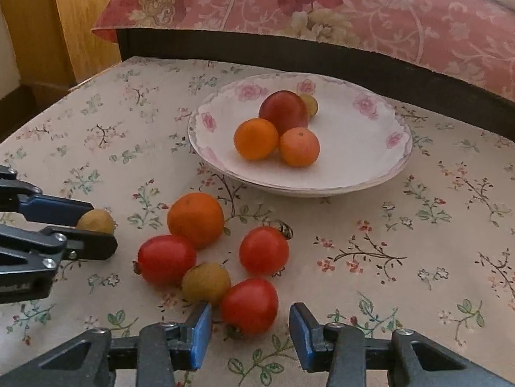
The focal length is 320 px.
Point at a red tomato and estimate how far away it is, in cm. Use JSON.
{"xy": [250, 304], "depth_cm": 15.2}
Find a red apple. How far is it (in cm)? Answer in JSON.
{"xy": [283, 107], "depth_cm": 24.1}
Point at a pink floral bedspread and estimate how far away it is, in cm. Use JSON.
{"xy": [420, 19], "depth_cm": 24.3}
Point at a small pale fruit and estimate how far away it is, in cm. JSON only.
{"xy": [96, 221], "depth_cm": 19.0}
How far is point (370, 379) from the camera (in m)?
0.14
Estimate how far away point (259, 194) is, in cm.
23.4
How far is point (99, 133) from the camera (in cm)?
30.1
